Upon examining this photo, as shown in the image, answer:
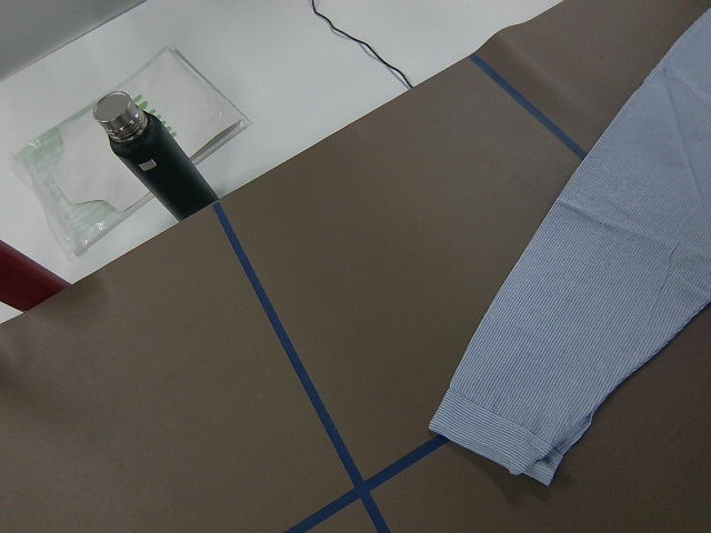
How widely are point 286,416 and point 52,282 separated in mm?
362

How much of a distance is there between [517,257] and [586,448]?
0.200 m

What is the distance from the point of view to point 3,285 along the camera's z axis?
23.71 inches

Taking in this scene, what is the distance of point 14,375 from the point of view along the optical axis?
2.002ft

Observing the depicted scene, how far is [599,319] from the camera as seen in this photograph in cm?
50.8

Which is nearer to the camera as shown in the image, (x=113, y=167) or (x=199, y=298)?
(x=199, y=298)

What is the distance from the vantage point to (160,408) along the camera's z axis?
55.7cm

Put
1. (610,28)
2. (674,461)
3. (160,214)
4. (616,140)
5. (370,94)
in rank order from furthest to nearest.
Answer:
1. (370,94)
2. (160,214)
3. (610,28)
4. (616,140)
5. (674,461)

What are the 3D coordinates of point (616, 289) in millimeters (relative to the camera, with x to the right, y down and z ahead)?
(261, 20, 518)

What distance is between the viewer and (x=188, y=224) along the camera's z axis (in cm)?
66.3

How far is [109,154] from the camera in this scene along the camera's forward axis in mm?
869

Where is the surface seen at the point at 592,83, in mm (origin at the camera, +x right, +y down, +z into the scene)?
(294, -231, 641)

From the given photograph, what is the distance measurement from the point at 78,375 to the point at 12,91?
0.702 m

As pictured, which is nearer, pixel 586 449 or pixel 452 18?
pixel 586 449

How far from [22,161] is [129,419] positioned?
0.594 m

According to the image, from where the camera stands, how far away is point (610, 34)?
26.36 inches

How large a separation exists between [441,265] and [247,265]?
0.753 ft

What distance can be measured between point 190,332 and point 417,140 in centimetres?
36.1

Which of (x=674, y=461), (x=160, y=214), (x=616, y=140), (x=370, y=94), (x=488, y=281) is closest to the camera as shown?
(x=674, y=461)

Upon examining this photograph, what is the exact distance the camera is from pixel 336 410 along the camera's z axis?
0.519m

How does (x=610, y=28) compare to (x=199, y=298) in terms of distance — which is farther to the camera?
(x=610, y=28)

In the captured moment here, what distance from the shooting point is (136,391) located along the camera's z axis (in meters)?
0.572

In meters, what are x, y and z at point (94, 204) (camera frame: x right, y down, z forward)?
(-0.416, -0.103, 0.823)
